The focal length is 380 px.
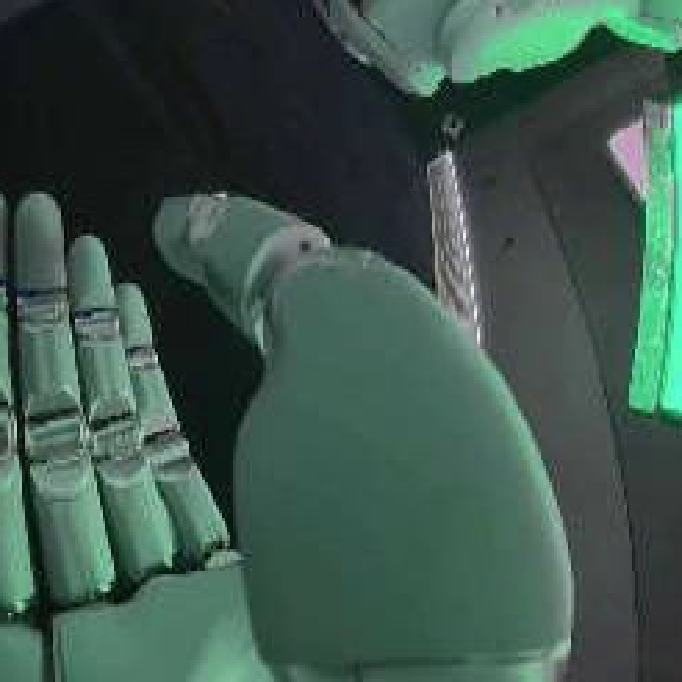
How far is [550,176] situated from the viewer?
198.9 cm

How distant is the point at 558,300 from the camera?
5.532 feet

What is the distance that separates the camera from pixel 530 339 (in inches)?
66.96

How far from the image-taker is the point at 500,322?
6.030ft

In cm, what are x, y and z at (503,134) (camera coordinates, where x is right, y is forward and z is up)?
(116.0, 238.3, 110.8)

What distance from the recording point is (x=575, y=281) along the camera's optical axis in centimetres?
166.9

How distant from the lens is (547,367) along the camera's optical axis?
5.250 feet

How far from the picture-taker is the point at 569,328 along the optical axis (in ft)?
5.26

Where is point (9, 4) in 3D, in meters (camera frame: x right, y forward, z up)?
(-0.255, 0.177, 0.234)

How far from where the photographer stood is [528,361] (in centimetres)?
166.9

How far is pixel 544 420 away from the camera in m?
1.52
